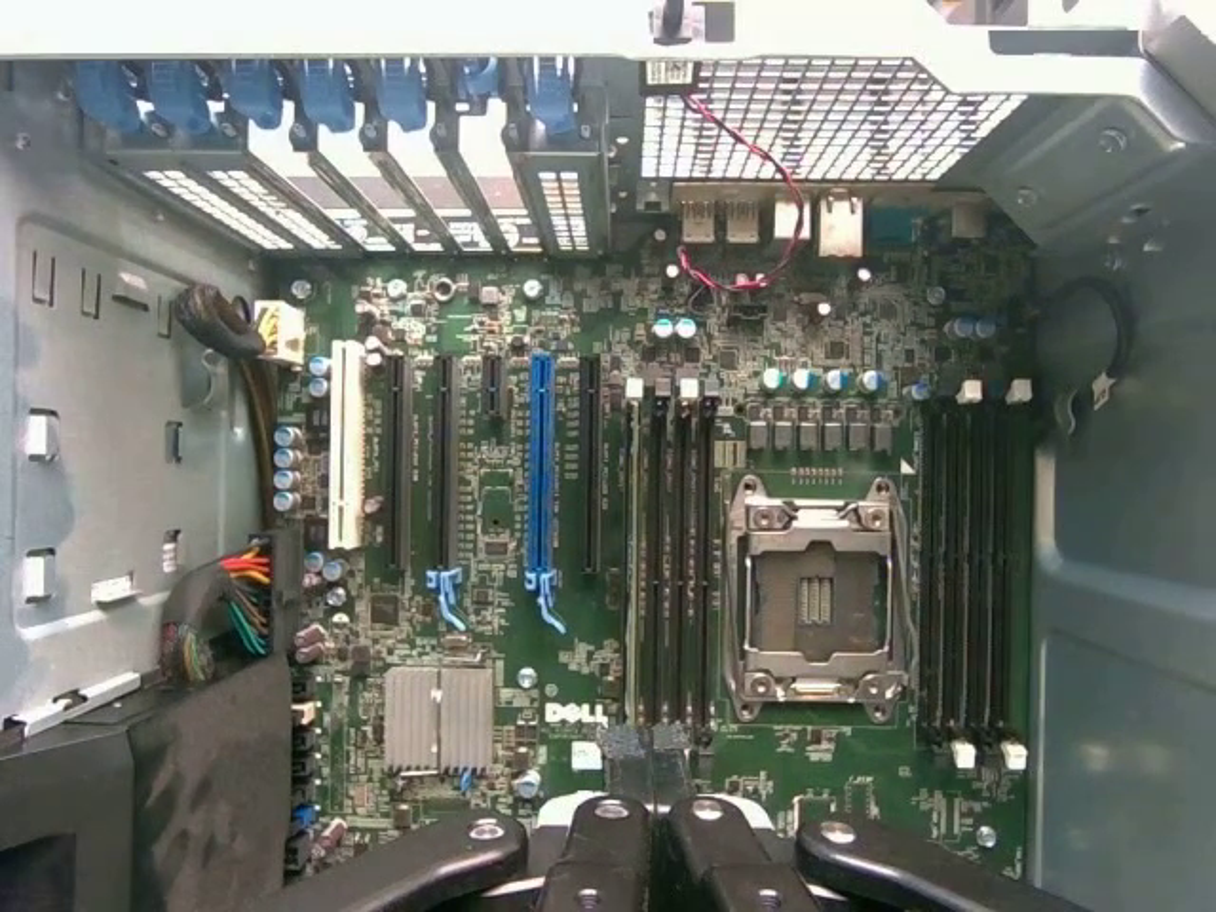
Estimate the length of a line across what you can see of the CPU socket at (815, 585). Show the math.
True span ~ 8.4 cm
Opposite edges: (814, 701), (817, 499)
Span in pixels = sqrt((817 - 814)**2 + (701 - 499)**2) = 202 px
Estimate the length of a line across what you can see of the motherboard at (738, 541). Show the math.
True span ~ 30.6 cm
Opposite edges: (304, 540), (1026, 543)
Span in pixels = sqrt((1026 - 304)**2 + (543 - 540)**2) = 722 px
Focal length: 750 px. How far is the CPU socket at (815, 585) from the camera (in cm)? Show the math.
Distance = focal length * true span / span in pixels = 750 * 8.4 / 202 = 31.2 cm
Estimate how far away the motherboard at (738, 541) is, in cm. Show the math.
Distance = focal length * true span / span in pixels = 750 * 30.6 / 722 = 31.8 cm
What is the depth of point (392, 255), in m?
0.319
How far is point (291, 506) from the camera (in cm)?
31.4
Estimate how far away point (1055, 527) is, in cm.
30.6
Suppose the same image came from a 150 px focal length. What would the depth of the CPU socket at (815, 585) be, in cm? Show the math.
Distance = focal length * true span / span in pixels = 150 * 8.4 / 202 = 6.2 cm
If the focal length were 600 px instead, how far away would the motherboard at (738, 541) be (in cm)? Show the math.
Distance = focal length * true span / span in pixels = 600 * 30.6 / 722 = 25.4 cm
